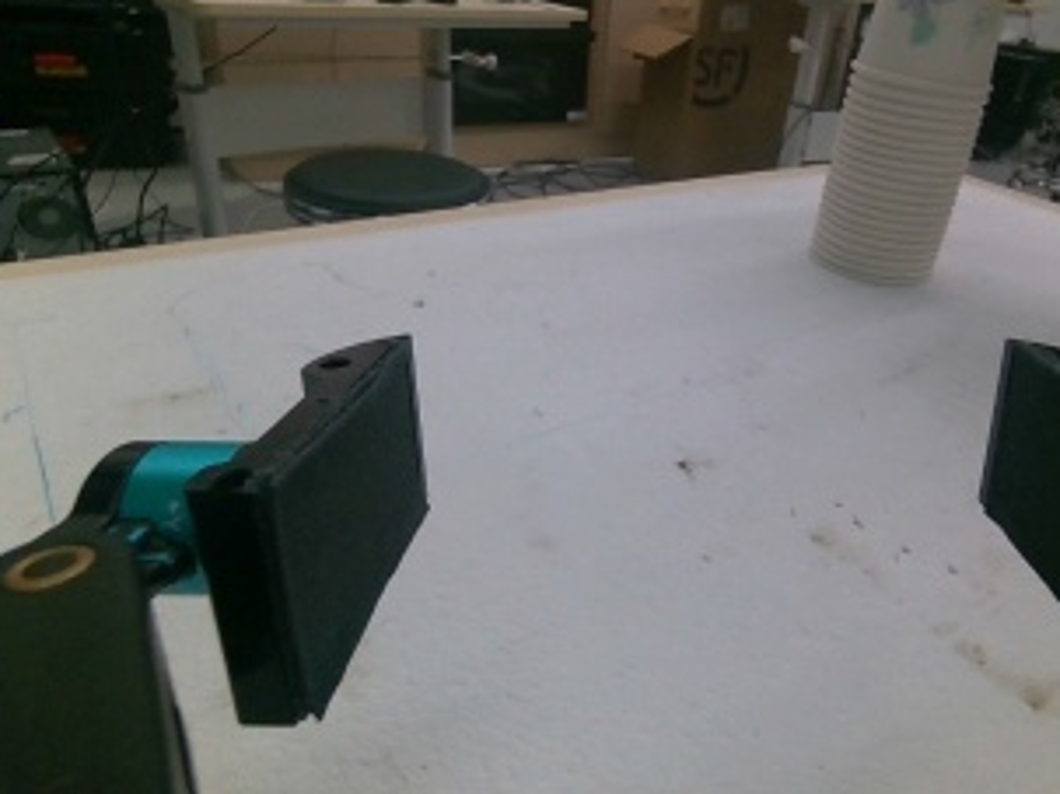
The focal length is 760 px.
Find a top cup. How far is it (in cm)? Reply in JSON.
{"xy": [932, 33], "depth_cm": 36.8}
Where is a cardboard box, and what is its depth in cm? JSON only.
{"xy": [715, 68], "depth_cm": 258.8}
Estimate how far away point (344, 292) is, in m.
0.346
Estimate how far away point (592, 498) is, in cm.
23.9
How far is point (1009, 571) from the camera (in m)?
0.229
